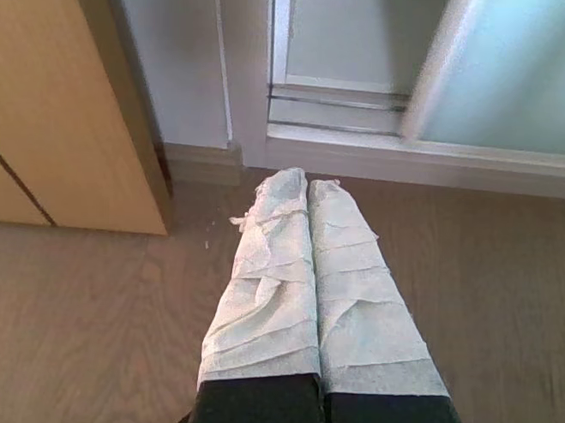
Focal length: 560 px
Question: Camera-to-point at (113, 107) range?
Answer: 481 millimetres.

Question: Camera-to-point at (87, 94) range?
Answer: 464 millimetres.

Question: Camera-to-point at (165, 259) range?
Answer: 740 millimetres.

Question: Camera-to-point at (196, 314) range?
Answer: 711 millimetres.

Question: Camera-to-point at (425, 104) range?
Answer: 698 millimetres.

Question: Camera-to-point at (105, 244) range?
Answer: 743 millimetres.

Question: How far apart are the point at (425, 104) and the point at (105, 244) in real space, point to point?
Answer: 452 millimetres.

Question: please estimate depth for the point at (547, 70)
Answer: 627 millimetres.

